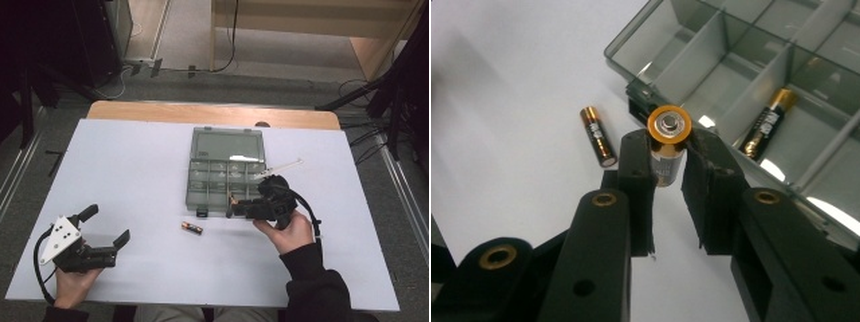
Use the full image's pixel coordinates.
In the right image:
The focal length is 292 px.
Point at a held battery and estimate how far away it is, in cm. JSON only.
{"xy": [667, 144], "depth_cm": 10.2}
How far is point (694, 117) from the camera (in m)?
0.204
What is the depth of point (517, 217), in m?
0.234
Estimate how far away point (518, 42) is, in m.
0.304
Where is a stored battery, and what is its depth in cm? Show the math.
Pixel: (766, 125)
Endpoints: (758, 117), (777, 128)
Span in pixels = sqrt((777 - 758)^2 + (128 - 117)^2) = 22 px
Actual span: about 1.2 cm
Distance from the camera = focal length * actual span / span in pixels = 292 * 1.2 / 22 = 15.9 cm
